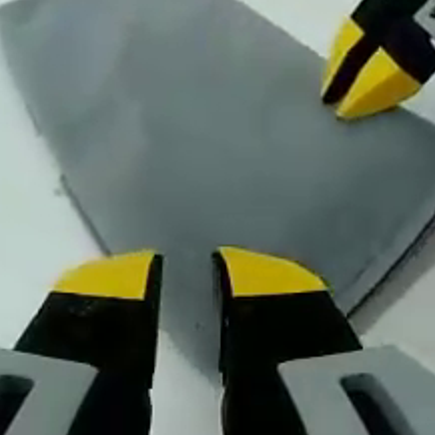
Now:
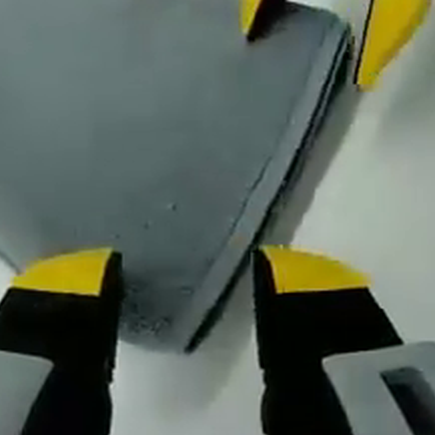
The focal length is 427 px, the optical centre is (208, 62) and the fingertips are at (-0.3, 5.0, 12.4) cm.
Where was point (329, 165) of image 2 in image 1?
[433, 264]
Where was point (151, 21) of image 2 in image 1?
[298, 92]
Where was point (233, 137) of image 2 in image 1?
[356, 215]
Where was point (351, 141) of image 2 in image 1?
out of view
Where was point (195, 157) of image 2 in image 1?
[318, 224]
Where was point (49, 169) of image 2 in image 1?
[187, 208]
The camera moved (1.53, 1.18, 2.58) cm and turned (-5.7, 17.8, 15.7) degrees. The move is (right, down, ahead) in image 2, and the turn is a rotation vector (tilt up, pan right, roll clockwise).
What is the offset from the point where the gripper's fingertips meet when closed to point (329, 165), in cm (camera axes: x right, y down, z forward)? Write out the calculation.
Match in image 1: (433, 264)
Lens distortion: too large to triangulate
Depth by eye ≈ 17.4 cm
Right of the camera ≈ 5.2 cm
Down from the camera ≈ 4.4 cm
From the fingertips = (right, down, depth) - fingertips = (5.2, 4.4, 17.4) - (-0.3, 5.0, 12.4) = (5.5, -0.6, 5.0) cm
Would closing now pinch that exact spot? no
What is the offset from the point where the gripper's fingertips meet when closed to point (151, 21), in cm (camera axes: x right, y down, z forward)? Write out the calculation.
Match in image 1: (298, 92)
Lens distortion: too large to triangulate
Depth by eye ≈ 23.5 cm
Right of the camera = (x - centre x) × depth / focal length = (151 - 208) × 23.5 / 427 = -3.1 cm
Down from the camera = (y - centre y) × depth / focal length = (21 - 62) × 23.5 / 427 = -2.3 cm
From the fingertips = (right, down, depth) - fingertips = (-3.1, -2.3, 23.5) - (-0.3, 5.0, 12.4) = (-2.8, -7.3, 11.1) cm
Would closing now pinch that exact spot? no
